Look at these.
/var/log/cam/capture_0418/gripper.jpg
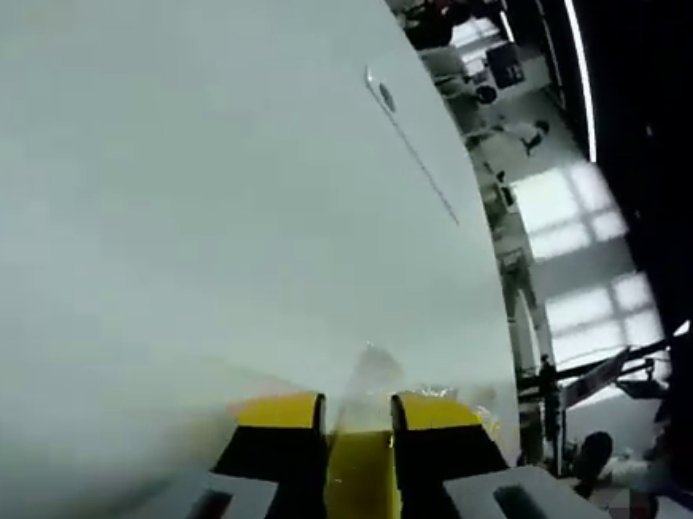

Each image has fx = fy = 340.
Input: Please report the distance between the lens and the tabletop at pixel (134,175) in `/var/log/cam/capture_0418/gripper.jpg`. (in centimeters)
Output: 9.2
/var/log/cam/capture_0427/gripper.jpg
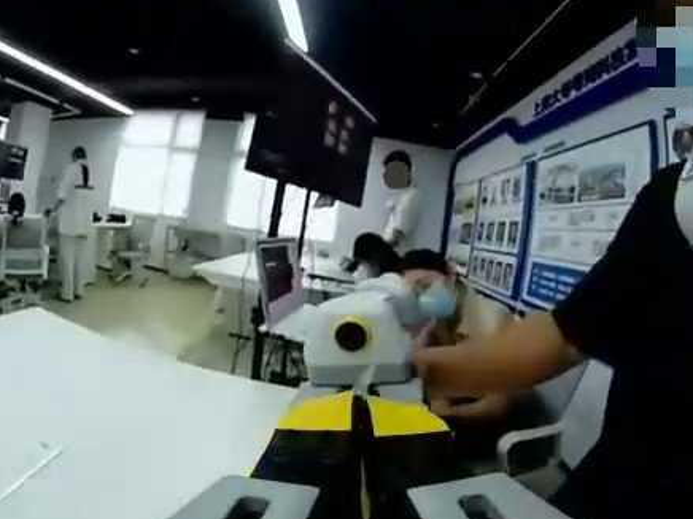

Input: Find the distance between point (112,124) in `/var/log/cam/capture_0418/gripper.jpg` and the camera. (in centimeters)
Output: 8.5
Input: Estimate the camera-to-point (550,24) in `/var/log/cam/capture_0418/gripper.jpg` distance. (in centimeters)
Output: 365.3
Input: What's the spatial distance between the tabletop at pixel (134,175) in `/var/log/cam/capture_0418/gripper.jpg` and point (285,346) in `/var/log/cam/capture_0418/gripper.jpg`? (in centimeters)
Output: 8.8
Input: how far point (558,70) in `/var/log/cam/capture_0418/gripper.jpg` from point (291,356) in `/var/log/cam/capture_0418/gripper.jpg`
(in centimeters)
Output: 647.8
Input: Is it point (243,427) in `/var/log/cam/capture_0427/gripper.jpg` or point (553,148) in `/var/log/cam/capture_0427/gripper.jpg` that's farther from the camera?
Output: point (553,148) in `/var/log/cam/capture_0427/gripper.jpg`
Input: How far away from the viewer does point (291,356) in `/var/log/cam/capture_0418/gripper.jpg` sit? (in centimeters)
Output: 13.6
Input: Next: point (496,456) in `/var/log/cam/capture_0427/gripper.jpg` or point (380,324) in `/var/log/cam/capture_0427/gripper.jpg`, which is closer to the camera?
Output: point (380,324) in `/var/log/cam/capture_0427/gripper.jpg`
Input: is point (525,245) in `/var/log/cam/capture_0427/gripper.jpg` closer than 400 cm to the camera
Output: Yes
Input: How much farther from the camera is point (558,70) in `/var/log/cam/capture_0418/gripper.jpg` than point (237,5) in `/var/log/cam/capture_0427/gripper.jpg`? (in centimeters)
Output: 217.4
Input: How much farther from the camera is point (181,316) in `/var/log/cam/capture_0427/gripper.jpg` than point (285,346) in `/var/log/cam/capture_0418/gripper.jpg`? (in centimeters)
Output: 299.2
